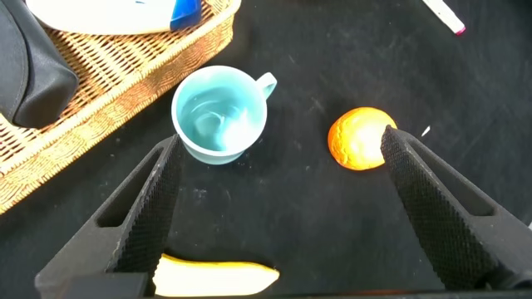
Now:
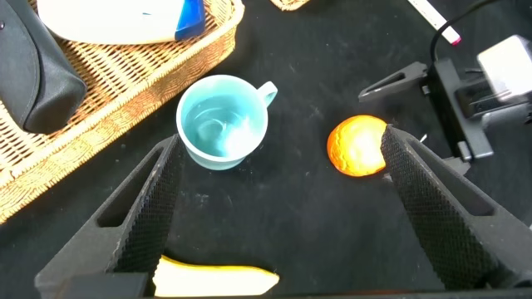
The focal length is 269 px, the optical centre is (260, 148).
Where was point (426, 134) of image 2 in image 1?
[429, 127]
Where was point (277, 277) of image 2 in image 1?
[277, 273]
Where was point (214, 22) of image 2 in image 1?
[211, 12]
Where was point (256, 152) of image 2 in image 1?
[255, 146]
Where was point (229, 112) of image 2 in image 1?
[226, 105]
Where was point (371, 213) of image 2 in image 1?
[372, 208]
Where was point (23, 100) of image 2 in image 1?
[12, 93]
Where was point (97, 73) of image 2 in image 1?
[90, 65]
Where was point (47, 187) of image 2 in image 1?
[40, 183]
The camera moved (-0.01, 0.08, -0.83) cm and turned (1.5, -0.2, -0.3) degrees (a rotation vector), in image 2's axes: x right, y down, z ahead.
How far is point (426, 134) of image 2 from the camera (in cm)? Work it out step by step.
In image 1: (429, 127)
Lens distortion: small
Corrected for the turn = (429, 127) rotated by (-1.5, 0.2, 0.3) degrees = (430, 135)
Parallax in x = 430 - 426 = 4 px, too small to triangulate
Depth by eye: about 39.2 cm
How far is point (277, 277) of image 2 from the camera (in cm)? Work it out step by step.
In image 1: (277, 273)
Lens distortion: small
Corrected for the turn = (277, 273) rotated by (-1.5, 0.2, 0.3) degrees = (277, 282)
Parallax in y = 282 - 277 = 5 px, too small to triangulate
Depth by eye: about 28.8 cm
